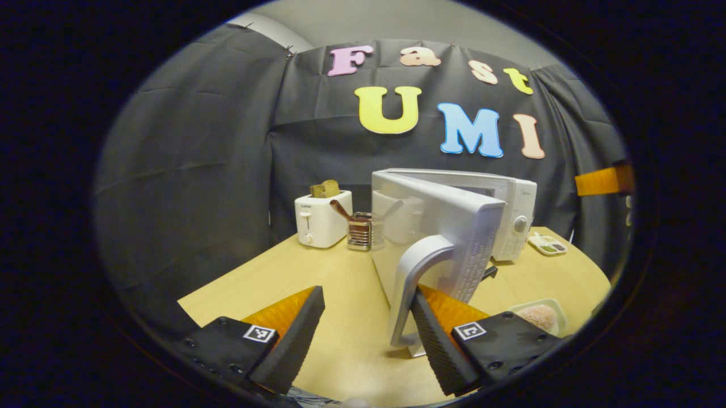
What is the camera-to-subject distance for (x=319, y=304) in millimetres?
125

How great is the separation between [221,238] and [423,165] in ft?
3.503

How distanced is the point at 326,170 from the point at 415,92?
0.696m

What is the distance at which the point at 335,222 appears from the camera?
0.589 m

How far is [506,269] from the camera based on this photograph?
1.254ft

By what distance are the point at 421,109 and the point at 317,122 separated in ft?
1.811

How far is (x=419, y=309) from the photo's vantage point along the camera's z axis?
106 millimetres

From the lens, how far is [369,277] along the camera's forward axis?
0.434 m

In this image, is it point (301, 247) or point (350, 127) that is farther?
point (350, 127)

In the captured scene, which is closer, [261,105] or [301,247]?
[301,247]

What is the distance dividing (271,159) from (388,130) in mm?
654

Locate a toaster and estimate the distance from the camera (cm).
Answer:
(322, 219), 54.7 cm

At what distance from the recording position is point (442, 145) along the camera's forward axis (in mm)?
803

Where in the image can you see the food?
[539,316]

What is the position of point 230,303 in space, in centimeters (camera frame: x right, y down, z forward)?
(-29.0, 24.2, 26.3)

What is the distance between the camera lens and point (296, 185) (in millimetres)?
941

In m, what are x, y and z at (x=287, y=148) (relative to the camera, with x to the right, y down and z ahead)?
(-0.414, -0.362, 0.890)

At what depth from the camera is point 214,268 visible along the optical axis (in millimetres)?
603

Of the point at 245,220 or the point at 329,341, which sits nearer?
the point at 329,341

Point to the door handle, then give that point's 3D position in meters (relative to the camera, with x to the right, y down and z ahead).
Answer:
(410,283), at (0.036, 0.065, 0.120)
